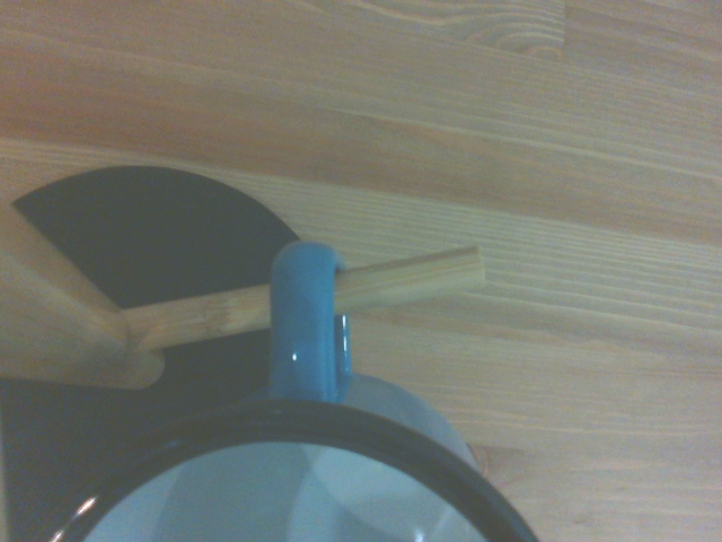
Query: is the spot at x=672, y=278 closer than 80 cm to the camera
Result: Yes
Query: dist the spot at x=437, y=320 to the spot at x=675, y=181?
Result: 14.5 cm
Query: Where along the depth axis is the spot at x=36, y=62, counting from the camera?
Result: 28.4 cm
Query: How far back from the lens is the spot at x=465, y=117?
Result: 32.3 cm
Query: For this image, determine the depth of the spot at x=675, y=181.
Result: 33.9 cm
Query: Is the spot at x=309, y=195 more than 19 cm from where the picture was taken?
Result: Yes
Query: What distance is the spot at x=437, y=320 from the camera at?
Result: 29.7 cm
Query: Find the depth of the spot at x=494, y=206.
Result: 31.5 cm
